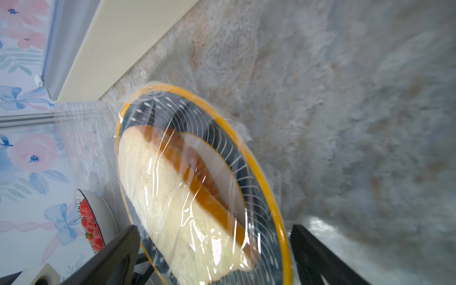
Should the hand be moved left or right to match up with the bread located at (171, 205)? left
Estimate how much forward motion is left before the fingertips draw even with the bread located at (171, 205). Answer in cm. 3.0 centimetres
